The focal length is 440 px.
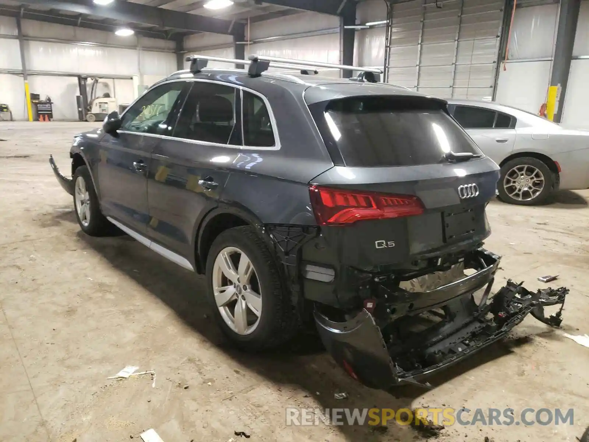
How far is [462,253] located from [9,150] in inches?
492

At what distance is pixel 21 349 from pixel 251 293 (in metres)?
1.44

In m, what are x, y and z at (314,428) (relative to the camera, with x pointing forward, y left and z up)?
(2.11, -0.10, -0.99)

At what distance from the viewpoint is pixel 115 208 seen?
392cm

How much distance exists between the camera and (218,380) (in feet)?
7.96

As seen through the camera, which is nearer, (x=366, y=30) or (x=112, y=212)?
(x=112, y=212)

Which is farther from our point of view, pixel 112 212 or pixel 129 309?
pixel 112 212

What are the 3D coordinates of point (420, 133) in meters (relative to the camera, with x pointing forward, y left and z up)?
(2.50, -0.71, 0.49)

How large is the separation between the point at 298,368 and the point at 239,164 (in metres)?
1.22

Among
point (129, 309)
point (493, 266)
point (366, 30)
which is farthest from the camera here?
point (366, 30)

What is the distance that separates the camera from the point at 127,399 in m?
2.26

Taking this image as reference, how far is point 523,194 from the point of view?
6656 mm

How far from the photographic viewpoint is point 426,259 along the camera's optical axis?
2281mm

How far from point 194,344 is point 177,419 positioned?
26.6 inches

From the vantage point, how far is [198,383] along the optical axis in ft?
7.85

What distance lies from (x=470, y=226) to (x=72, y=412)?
2.28 meters

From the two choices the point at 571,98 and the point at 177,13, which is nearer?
the point at 571,98

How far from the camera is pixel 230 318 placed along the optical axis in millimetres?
2736

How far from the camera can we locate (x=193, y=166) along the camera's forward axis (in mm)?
2822

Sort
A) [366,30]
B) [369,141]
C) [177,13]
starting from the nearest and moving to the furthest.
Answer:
[369,141], [366,30], [177,13]

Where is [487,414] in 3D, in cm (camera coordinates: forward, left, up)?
(224, -97, -98)

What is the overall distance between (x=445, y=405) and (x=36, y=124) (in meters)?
23.6

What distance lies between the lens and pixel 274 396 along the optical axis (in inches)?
91.0
